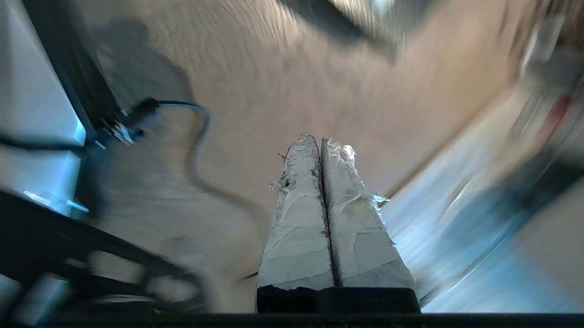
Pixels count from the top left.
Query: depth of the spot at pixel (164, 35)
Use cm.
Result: 50.3 centimetres
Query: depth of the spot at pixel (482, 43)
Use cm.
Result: 55.8 centimetres
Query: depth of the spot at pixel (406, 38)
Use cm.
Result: 54.1 centimetres
